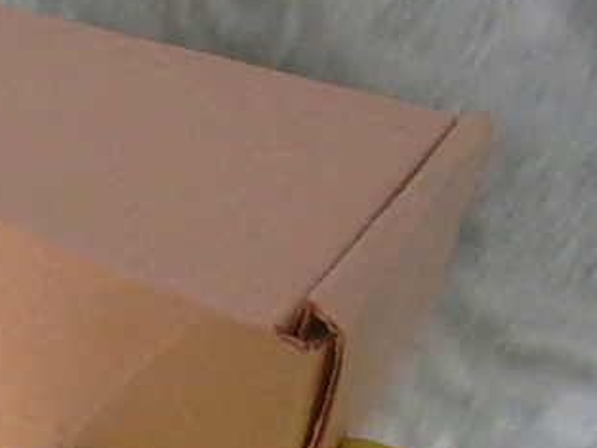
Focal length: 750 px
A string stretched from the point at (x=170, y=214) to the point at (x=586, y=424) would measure 5.1 in.
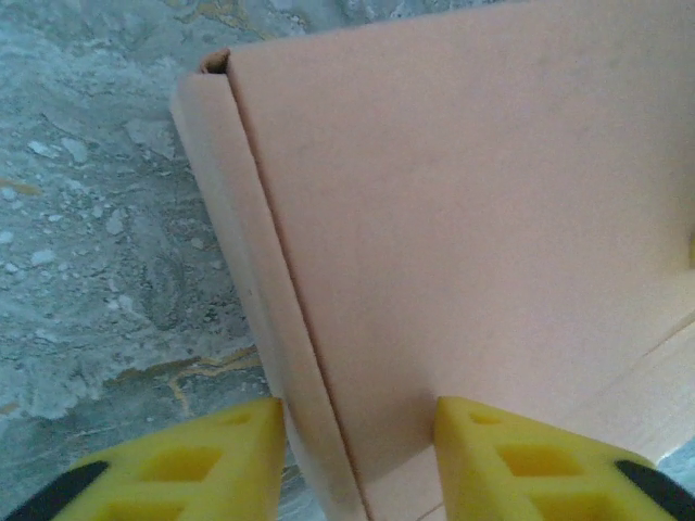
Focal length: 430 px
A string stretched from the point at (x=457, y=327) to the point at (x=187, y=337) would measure 2.6 in.
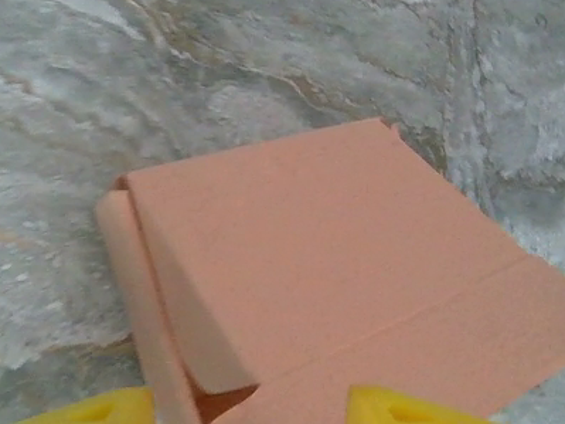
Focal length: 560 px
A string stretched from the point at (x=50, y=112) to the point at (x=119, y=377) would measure 4.9 in.
